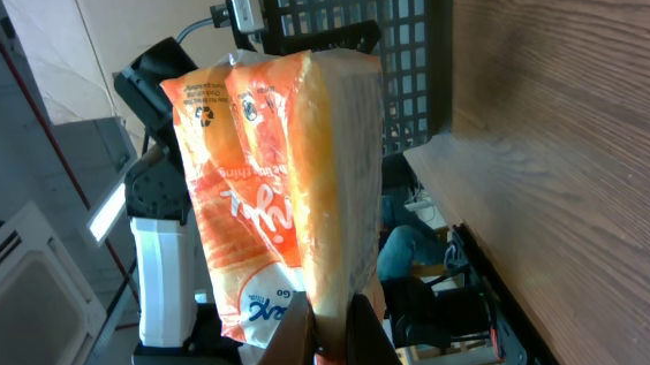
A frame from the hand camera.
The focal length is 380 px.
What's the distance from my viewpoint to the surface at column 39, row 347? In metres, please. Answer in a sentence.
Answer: Looking through the camera, the surface at column 39, row 347 is about 1.932 m away.
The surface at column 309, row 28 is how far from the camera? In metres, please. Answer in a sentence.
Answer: Looking through the camera, the surface at column 309, row 28 is about 0.486 m away.
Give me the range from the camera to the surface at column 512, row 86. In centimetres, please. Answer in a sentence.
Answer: The surface at column 512, row 86 appears at a camera distance of 39.6 cm.
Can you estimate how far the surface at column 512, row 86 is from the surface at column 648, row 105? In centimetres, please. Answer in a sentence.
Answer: The distance from the surface at column 648, row 105 to the surface at column 512, row 86 is 16.9 cm.
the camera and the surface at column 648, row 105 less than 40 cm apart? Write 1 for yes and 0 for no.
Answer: 1
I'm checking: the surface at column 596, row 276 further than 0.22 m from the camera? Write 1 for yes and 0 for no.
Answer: 1
